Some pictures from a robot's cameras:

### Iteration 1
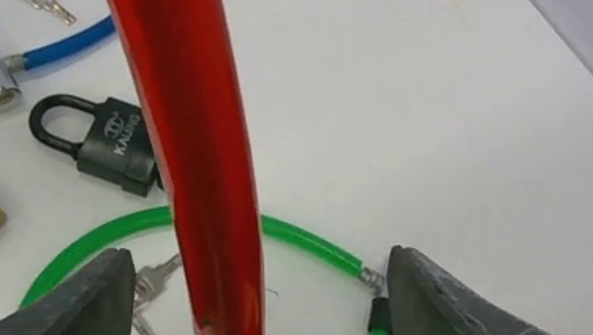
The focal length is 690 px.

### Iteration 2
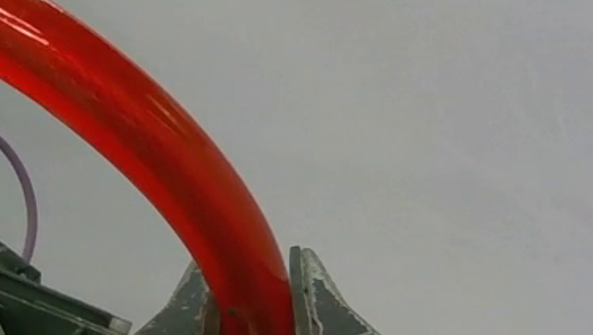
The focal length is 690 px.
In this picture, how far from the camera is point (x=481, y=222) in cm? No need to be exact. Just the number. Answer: 73
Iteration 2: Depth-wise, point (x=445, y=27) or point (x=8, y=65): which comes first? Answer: point (x=8, y=65)
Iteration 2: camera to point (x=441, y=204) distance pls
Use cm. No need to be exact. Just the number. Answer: 72
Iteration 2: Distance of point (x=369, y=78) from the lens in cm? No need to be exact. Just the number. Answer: 68
